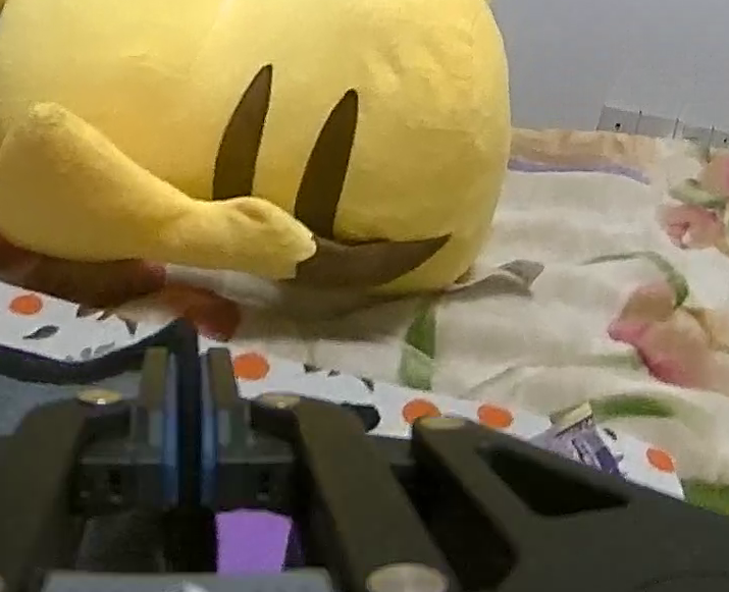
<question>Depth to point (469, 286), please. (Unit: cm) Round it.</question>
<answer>55 centimeters</answer>
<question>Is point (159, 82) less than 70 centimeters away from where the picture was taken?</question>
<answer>yes</answer>
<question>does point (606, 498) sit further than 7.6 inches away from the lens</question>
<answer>no</answer>
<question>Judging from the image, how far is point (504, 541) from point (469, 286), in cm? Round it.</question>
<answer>48 centimeters</answer>
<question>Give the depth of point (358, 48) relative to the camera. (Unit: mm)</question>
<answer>437 millimeters</answer>
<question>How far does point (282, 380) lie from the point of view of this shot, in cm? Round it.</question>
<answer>41 centimeters</answer>
